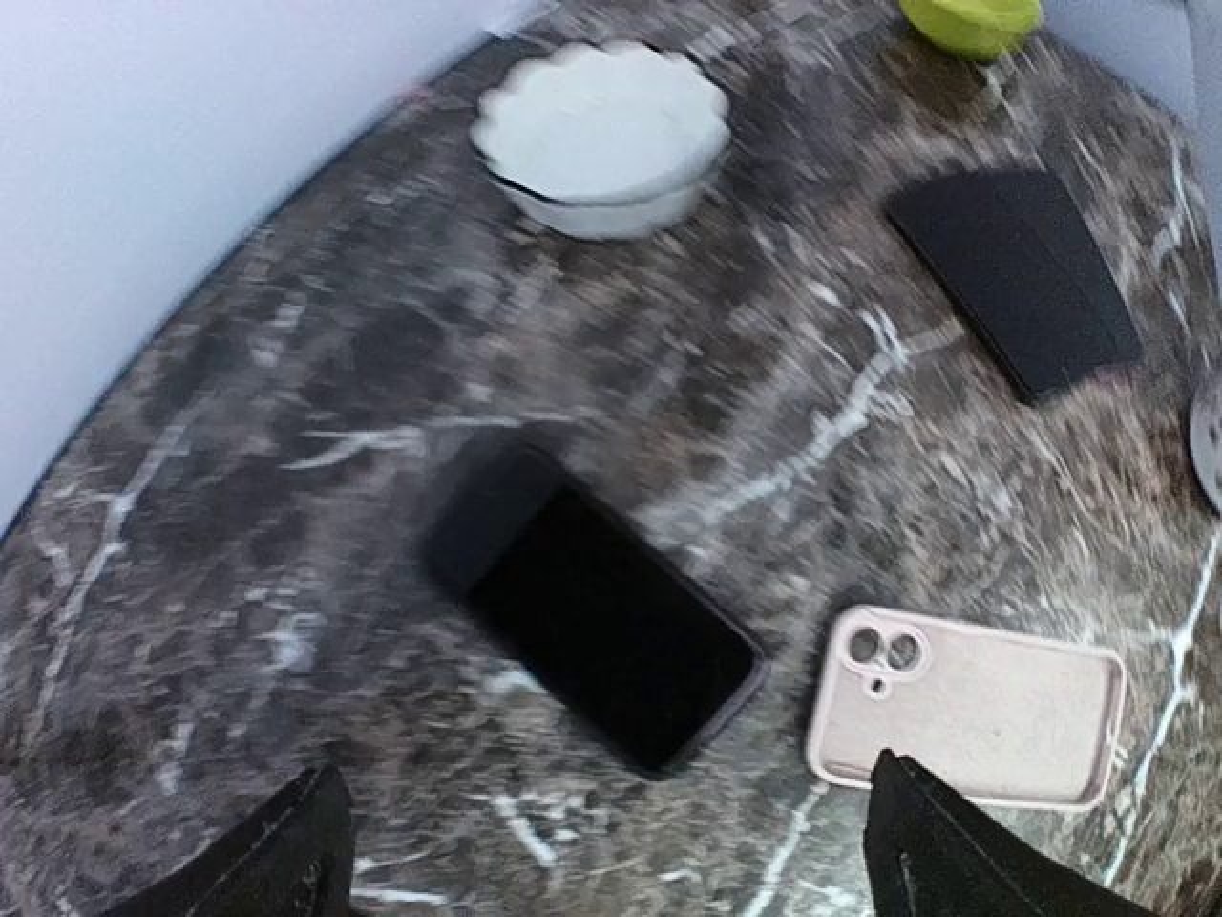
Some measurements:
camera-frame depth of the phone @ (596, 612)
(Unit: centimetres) 26.9 cm
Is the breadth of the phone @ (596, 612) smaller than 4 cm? no
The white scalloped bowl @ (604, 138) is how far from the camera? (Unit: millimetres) 359 mm
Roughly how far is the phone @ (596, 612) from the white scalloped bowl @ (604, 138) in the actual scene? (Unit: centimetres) 27.0 cm
